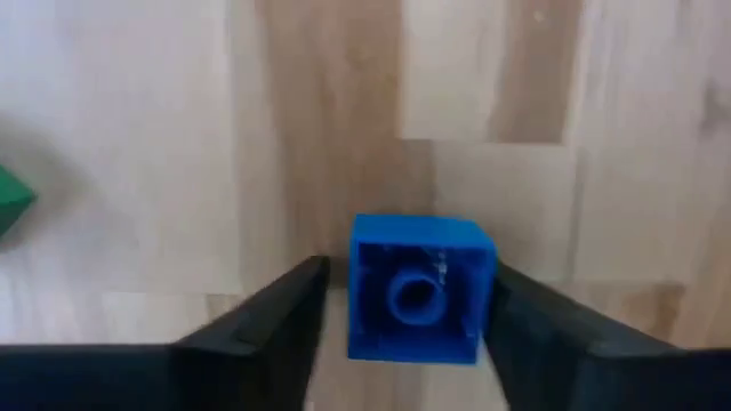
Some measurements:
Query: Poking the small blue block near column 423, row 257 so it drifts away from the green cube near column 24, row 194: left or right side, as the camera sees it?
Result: left
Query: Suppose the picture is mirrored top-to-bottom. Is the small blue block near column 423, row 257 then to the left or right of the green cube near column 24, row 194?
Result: right
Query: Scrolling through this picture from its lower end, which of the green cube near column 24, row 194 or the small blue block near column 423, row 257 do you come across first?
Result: the small blue block
